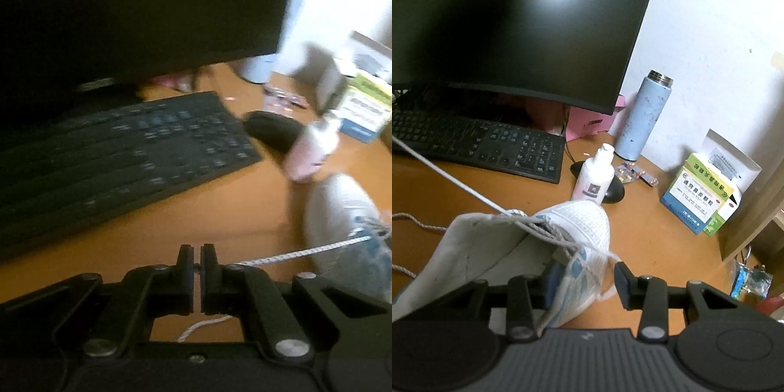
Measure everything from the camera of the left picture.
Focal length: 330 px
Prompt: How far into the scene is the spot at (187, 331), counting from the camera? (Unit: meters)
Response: ~0.267 m

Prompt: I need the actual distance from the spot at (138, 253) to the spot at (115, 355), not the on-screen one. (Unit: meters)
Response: ~0.249 m

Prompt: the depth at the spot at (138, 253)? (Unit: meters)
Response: ~0.303 m

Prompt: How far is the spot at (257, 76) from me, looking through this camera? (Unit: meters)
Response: ~0.546 m

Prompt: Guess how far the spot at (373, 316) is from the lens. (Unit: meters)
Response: ~0.068 m

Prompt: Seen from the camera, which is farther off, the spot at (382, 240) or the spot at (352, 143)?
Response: the spot at (352, 143)

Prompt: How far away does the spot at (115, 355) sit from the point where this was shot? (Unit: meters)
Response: ~0.058 m

